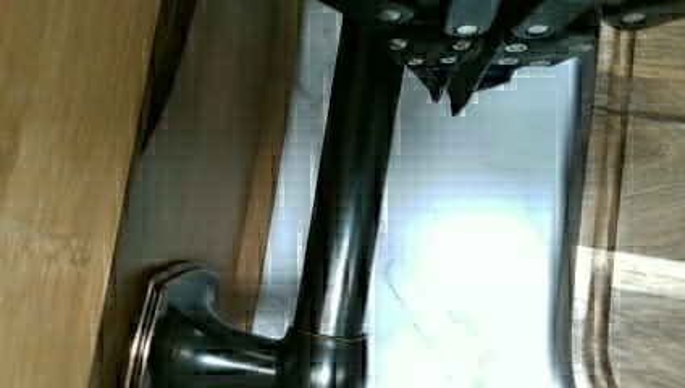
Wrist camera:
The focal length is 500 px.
Estimate the camera's range to pixel (669,364). Give it in cm. 19.6 cm
Checking: how far is pixel (420,298) from my camera right now (cm)? 22.1 cm
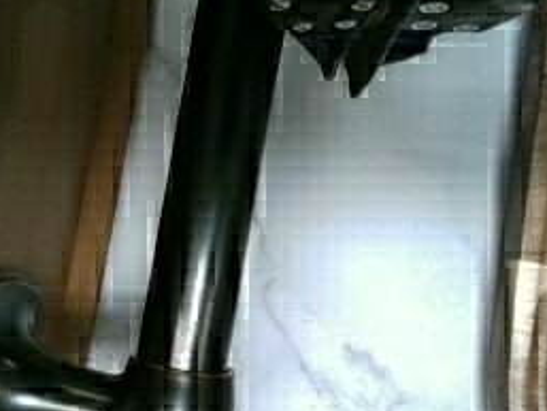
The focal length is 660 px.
Estimate the camera's range to pixel (130,171). Give it in cm. 22.6 cm
Checking: how far is pixel (496,192) from my camera right now (cm)? 22.2 cm
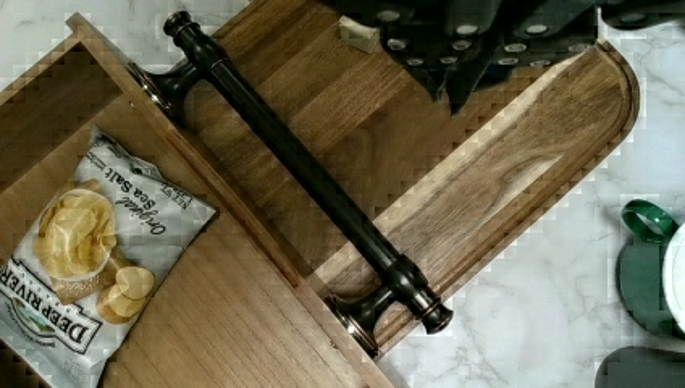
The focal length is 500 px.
Estimate the camera's range to pixel (172,309). Give it in cm. 40.6 cm
Checking: how far is pixel (380,264) from my camera right now (cm)? 35.7 cm
